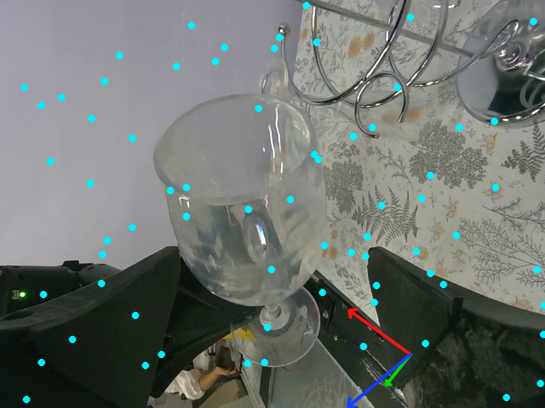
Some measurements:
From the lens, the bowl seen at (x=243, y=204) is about 11.4 cm away.
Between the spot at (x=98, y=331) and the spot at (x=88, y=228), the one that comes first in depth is the spot at (x=98, y=331).
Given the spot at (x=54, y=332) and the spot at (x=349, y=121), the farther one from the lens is the spot at (x=349, y=121).
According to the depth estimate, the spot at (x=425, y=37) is 46.4 cm from the camera.
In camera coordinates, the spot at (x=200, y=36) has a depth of 79.6 cm.
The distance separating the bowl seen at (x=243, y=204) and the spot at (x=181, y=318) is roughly 17.9 cm.
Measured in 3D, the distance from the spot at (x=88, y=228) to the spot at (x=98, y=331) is 86.1 cm.
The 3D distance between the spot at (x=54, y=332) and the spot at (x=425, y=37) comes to 54.3 cm.
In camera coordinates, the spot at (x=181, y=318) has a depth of 25.8 cm.
